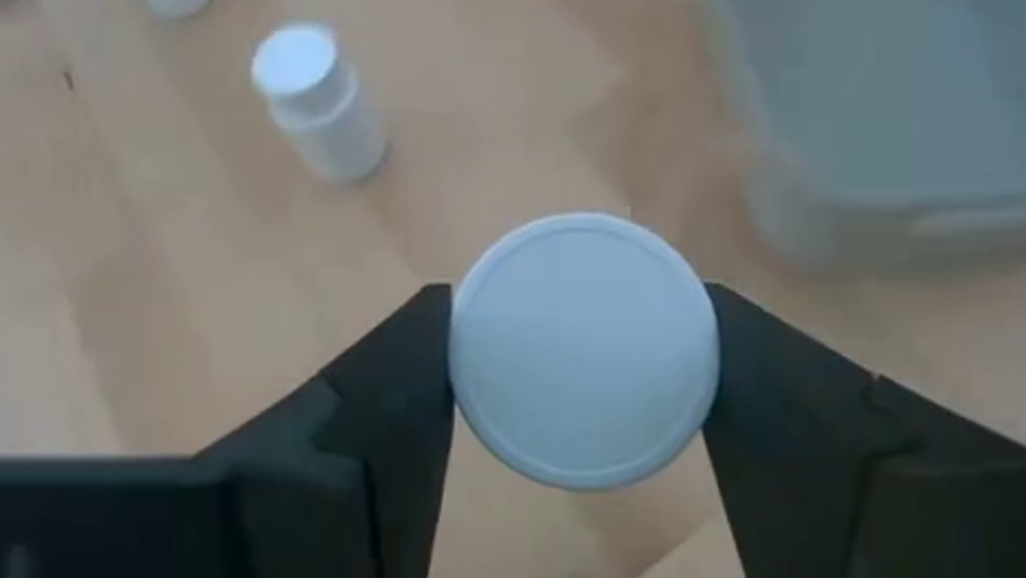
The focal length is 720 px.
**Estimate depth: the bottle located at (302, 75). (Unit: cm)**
28.4

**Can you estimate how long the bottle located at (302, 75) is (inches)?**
2.9

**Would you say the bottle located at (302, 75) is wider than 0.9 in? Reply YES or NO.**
YES

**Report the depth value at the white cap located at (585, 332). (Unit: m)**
0.092

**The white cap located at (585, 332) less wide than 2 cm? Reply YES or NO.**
NO

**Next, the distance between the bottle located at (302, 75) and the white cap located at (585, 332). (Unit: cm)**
22.2

